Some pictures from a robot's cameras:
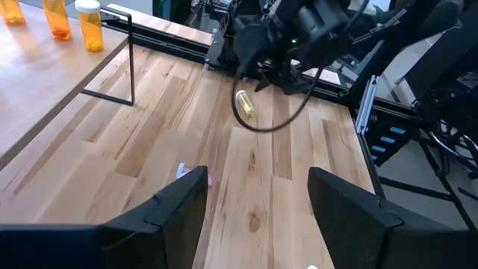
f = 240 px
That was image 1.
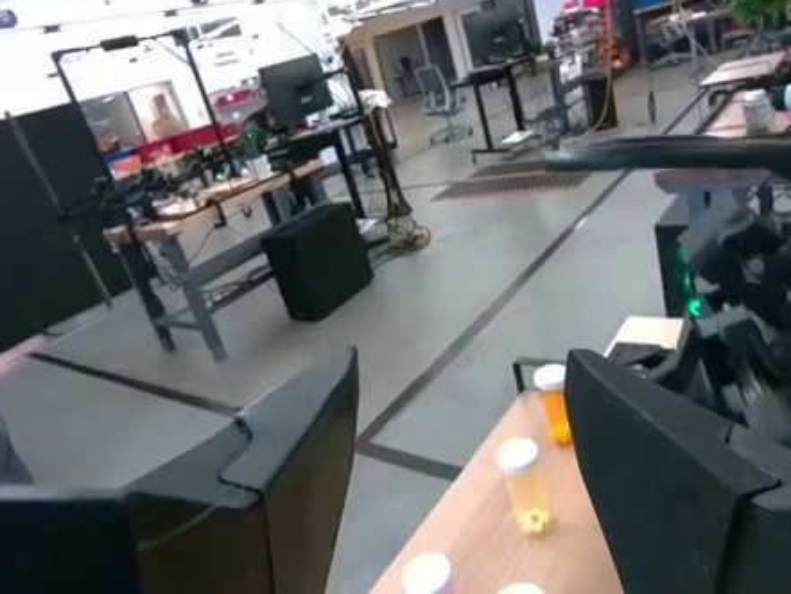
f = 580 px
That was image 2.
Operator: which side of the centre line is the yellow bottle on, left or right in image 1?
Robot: left
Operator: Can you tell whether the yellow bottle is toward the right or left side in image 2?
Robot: right
